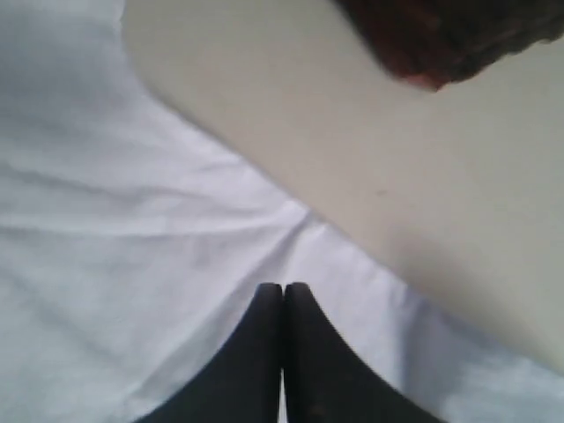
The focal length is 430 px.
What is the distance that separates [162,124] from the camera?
0.597 ft

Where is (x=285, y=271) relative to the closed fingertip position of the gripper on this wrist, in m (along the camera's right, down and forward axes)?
(0.003, 0.003, 0.074)

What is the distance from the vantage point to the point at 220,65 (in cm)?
20.2

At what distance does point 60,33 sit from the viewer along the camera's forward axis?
17.1 centimetres

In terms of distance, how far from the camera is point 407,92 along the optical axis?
25.1 centimetres

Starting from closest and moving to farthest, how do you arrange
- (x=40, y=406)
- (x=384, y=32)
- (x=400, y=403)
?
(x=400, y=403), (x=40, y=406), (x=384, y=32)

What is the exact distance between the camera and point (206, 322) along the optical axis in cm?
17.4

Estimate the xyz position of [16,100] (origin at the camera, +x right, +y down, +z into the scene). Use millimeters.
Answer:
(-96, -34, 160)

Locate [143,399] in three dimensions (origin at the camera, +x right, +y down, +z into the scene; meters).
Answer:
(-0.050, 0.075, 0.159)

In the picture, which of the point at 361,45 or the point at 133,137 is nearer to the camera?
the point at 133,137

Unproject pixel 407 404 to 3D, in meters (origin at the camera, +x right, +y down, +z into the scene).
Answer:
(0.019, 0.032, 0.066)

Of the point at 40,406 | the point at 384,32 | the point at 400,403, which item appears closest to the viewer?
the point at 400,403

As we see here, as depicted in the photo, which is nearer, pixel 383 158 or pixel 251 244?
pixel 251 244

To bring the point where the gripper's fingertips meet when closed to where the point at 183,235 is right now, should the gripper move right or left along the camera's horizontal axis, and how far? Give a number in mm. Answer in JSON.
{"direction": "left", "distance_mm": 39}

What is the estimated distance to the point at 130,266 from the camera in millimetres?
165

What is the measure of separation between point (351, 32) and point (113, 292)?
0.576 ft

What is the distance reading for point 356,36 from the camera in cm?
23.7

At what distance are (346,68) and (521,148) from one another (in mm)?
136

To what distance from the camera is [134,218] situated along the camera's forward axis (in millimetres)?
169

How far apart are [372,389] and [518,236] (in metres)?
0.234

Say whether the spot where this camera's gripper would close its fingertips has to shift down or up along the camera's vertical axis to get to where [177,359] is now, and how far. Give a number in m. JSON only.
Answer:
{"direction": "down", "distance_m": 0.031}

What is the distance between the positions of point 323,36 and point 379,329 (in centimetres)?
15.3

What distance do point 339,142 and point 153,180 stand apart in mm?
96

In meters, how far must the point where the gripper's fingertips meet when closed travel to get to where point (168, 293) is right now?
0.066

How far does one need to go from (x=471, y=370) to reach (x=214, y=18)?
22.2 cm

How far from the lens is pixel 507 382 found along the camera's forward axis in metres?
0.241
